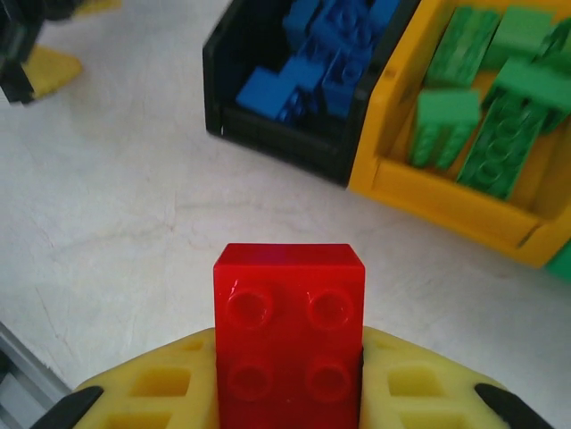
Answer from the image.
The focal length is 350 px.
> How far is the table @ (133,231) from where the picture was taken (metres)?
0.303 m.
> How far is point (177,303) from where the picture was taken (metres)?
0.275 m.
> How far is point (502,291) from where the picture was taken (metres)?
0.223 m.
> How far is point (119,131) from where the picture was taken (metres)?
0.337 m.
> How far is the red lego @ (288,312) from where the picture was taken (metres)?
0.072 m.
